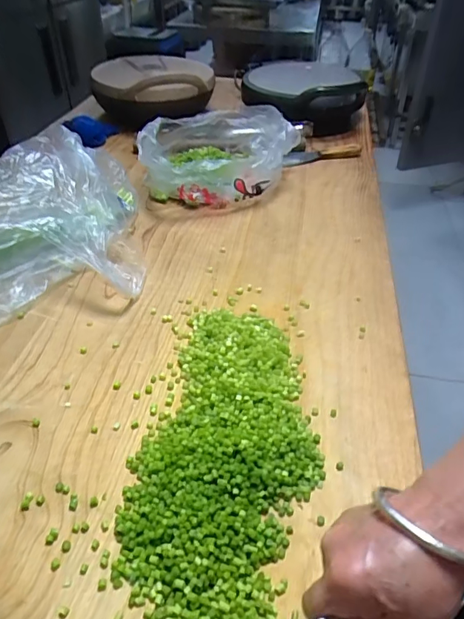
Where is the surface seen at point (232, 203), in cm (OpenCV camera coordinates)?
(0.2, -19.3, 83.6)

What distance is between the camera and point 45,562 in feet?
1.261

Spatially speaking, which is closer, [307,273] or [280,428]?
[280,428]

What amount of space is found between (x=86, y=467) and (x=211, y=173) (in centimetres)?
51.5

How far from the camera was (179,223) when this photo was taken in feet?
2.653

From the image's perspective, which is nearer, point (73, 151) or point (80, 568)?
point (80, 568)

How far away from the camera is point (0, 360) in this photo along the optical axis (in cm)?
55.6

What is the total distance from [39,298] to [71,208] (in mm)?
133

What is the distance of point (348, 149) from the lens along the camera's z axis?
1.052m

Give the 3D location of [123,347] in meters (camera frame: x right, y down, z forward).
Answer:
(-0.136, 0.048, 0.575)

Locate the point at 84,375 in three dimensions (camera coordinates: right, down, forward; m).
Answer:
(-0.174, 0.077, 0.539)

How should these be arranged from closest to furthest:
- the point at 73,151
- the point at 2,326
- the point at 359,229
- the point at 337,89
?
the point at 2,326
the point at 73,151
the point at 359,229
the point at 337,89

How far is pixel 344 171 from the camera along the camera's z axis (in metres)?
1.006

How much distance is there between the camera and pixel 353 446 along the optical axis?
46.9 centimetres

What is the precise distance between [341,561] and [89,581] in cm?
23.3

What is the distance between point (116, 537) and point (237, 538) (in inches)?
4.17

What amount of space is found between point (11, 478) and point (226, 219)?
53.8 cm

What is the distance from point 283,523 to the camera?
41.3 cm

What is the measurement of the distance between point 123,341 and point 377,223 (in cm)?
52.6

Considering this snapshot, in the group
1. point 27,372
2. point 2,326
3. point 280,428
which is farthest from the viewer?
point 2,326

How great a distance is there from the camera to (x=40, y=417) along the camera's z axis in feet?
1.606

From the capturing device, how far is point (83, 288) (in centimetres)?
66.0

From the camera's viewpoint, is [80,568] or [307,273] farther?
[307,273]
